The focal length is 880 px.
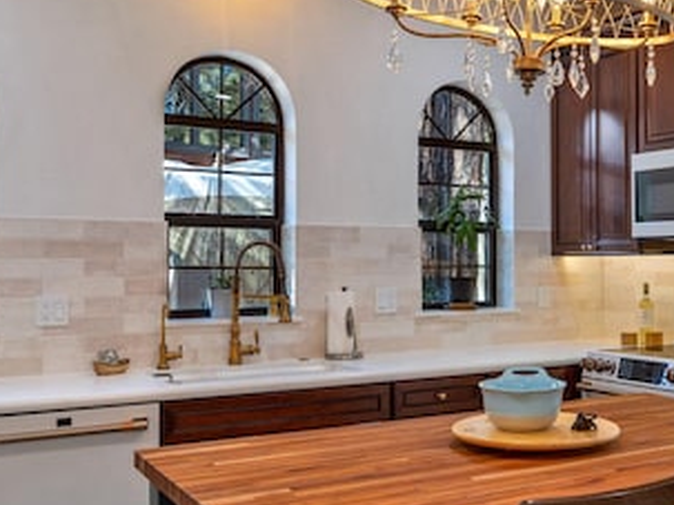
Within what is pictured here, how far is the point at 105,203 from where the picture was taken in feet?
12.6

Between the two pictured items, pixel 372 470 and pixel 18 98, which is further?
pixel 18 98

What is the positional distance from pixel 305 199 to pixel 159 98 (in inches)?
30.1

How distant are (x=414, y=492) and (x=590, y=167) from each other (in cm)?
308

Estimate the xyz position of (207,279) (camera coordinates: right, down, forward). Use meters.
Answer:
(-0.57, 0.12, 4.13)

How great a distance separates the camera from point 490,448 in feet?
6.71

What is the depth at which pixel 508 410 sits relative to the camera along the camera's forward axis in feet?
6.86

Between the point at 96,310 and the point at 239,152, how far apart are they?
965 millimetres

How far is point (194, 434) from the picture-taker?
3.32 meters

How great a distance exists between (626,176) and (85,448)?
8.75 ft

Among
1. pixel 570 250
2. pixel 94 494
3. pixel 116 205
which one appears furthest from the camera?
pixel 570 250

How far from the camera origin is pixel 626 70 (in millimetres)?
4169

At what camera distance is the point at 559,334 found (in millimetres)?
4723

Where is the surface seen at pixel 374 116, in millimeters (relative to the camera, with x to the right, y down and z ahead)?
(191, -657, 4299)

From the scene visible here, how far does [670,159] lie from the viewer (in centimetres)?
382

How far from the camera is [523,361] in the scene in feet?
12.9

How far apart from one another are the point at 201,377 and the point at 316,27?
1.69m

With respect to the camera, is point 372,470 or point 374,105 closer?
point 372,470

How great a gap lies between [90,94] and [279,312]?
1.20m

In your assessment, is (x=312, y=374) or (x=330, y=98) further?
(x=330, y=98)

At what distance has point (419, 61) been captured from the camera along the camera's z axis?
4.40 metres

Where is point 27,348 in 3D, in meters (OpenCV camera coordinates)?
(-1.19, 0.38, 3.70)

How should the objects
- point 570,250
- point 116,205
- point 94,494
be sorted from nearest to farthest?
point 94,494 < point 116,205 < point 570,250
